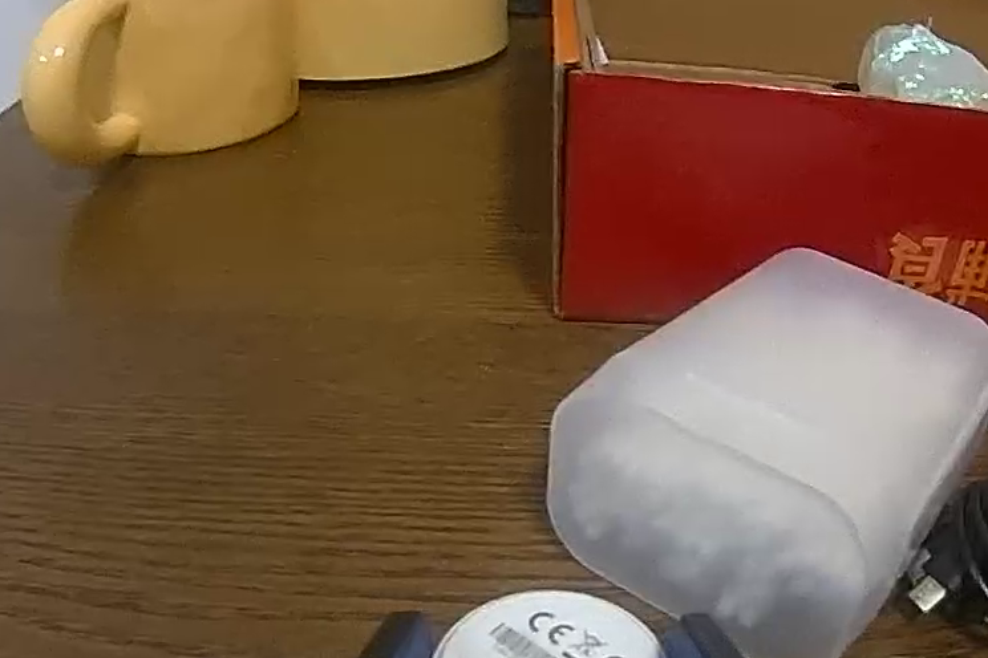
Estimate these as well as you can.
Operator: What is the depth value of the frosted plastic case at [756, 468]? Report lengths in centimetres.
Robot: 16.2 centimetres
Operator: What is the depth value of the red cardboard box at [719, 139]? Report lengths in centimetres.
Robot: 23.5 centimetres
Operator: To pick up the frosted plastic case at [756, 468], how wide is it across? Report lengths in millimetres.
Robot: 64 millimetres
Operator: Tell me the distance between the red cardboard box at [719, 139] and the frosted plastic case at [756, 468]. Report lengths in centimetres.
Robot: 10.5 centimetres
